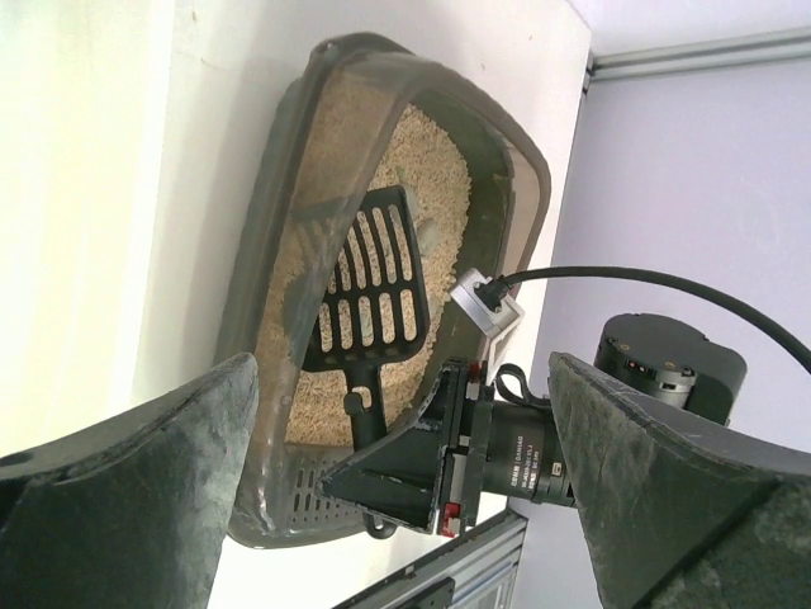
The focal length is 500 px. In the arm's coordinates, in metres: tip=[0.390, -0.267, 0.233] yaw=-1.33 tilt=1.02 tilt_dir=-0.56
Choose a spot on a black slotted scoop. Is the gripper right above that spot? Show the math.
Black slotted scoop: at (373, 322)
Where the gripper would land: (125, 282)
Offset right in the image: about 0.112 m
Offset up in the image: about -0.033 m
Image right, in the arm's axes = (cos(yaw), sin(yaw)) = (cos(-1.33), sin(-1.33)) = (0.238, -0.971)
Image up, in the arm's axes = (-sin(yaw), cos(yaw)) = (0.971, 0.238)
Move = offset right * image right + offset up * image up = 0.112 * (0.238, -0.971) + (-0.033) * (0.971, 0.238) = (-0.005, -0.117) m
Goal = tip + move = (0.390, -0.267) + (-0.005, -0.117) = (0.385, -0.384) m
Length of the move = sqrt((-0.005)^2 + (-0.117)^2) = 0.117 m
Lined up (within 0.02 m)? 0.117 >= 0.02, so no
